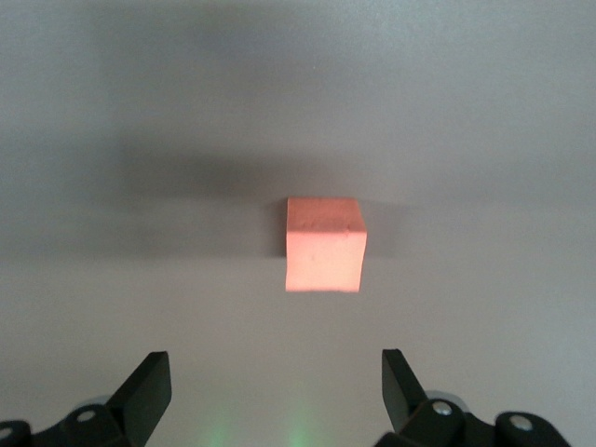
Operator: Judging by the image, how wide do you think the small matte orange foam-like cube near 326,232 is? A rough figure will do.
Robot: approx. 61 mm
